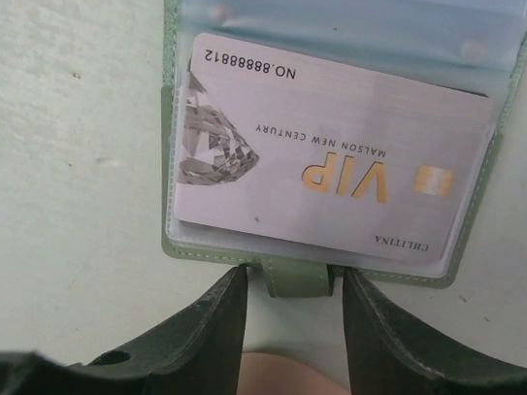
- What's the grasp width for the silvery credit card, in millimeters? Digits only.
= 54
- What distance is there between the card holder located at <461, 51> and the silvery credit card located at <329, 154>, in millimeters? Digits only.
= 48
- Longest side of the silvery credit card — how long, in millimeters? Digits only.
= 89
